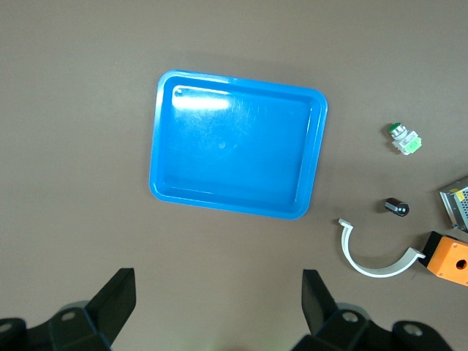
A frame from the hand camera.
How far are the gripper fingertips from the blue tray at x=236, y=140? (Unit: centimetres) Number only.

44.9

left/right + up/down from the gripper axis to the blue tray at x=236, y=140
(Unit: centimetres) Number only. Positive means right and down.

1.0, -10.3

